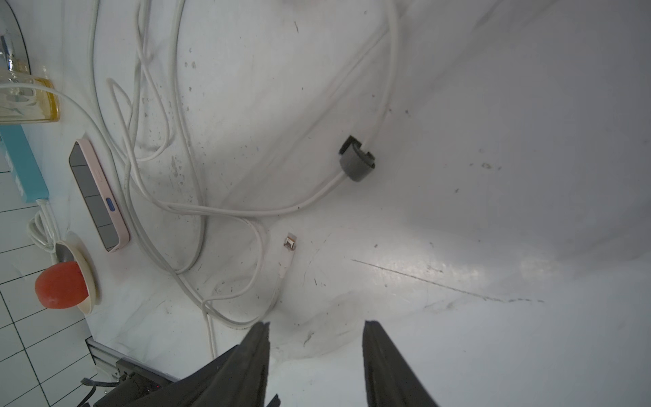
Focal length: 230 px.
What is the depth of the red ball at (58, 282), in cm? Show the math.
Actual span ≈ 7.8 cm
Edge pixels: (52, 265), (67, 307)
Span in the image = √((67 - 52)² + (307 - 265)²) = 45 px
Distance from the camera = focal length × actual span / span in the image = 230 × 7.8 / 45 = 39.9 cm
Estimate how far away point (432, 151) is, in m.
0.121
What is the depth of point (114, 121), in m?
0.279
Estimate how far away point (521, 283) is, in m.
0.115
